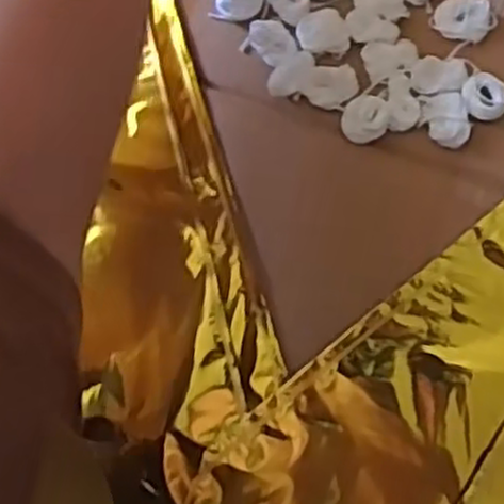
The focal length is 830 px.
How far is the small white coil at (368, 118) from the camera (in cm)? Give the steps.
Edge pixels: (364, 93), (364, 144)
Physical span ≈ 2.3 cm
Span in pixels = 144 − 93 = 51 px
Depth = focal length × physical span / span in pixels = 830 × 2.3 / 51 = 37.4 cm
